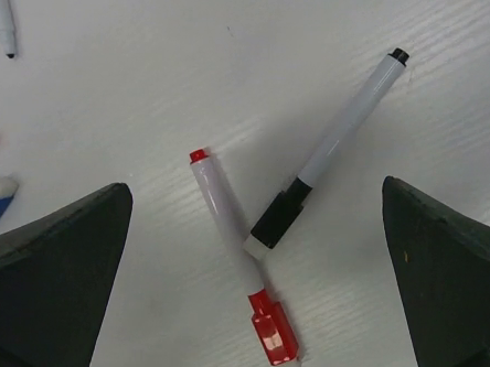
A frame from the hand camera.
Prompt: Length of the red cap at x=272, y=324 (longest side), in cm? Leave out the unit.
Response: 3.3

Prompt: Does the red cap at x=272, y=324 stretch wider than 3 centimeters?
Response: No.

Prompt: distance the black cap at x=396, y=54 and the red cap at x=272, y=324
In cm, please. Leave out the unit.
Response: 13.2

